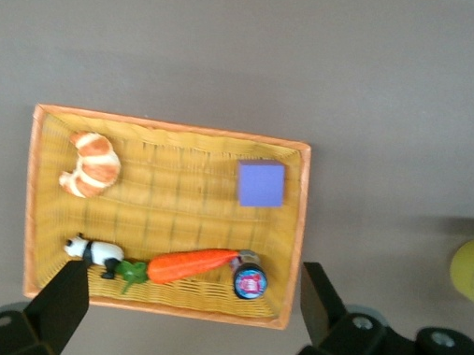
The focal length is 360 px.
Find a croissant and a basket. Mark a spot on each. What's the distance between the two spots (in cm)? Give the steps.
Croissant: pixel (96, 171), depth ≈ 52.1 cm
Basket: pixel (171, 201), depth ≈ 58.0 cm
Gap in the image plane ≈ 11.3 cm
Depth gap = 58.0 − 52.1 = 5.9 cm
Straight-line distance = √(gap in the image plane² + depth gap²) = √(11.3² + 5.9²) = 12.7 cm
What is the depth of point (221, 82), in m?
0.571
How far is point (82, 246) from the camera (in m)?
0.556
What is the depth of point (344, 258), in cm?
60.3
